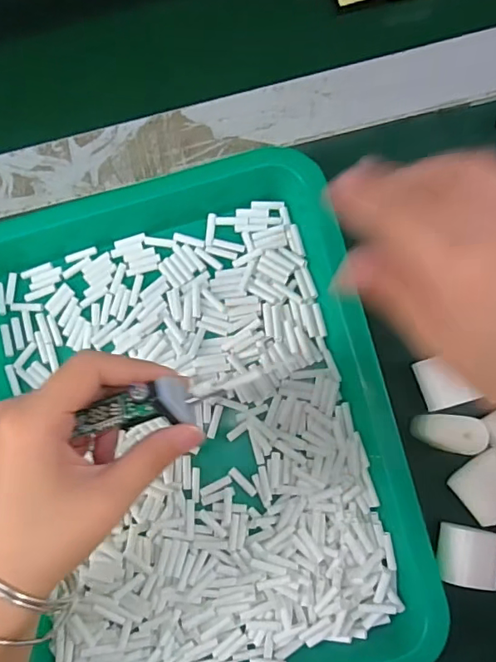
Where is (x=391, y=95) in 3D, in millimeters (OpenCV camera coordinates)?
(99, -162, 368)

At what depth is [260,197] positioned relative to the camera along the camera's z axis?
34.7cm

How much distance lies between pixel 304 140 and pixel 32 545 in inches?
12.14

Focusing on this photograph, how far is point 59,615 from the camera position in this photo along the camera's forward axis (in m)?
0.295

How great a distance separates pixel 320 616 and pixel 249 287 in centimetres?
21.3

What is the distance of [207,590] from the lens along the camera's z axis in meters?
0.299

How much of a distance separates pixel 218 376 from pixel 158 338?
0.162 ft

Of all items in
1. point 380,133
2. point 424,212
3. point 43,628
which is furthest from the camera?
point 380,133

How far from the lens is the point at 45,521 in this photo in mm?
192

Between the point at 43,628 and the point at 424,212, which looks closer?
the point at 424,212

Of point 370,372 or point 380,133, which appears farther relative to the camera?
point 380,133

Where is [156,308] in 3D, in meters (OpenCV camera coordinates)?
(-0.063, -0.014, 0.339)

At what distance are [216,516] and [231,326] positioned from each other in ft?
0.409

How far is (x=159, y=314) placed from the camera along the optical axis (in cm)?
33.8

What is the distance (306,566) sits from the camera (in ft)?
0.976

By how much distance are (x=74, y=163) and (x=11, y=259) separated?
0.086 m

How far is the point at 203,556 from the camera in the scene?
30.5 centimetres

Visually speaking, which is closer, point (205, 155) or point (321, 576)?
point (321, 576)

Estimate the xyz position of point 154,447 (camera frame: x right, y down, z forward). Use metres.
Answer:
(-0.041, 0.051, 0.209)

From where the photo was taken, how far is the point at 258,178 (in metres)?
0.339

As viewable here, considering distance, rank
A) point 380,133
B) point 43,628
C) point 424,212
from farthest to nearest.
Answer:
point 380,133 → point 43,628 → point 424,212

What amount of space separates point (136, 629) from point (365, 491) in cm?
16.9

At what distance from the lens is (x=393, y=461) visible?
0.972 ft
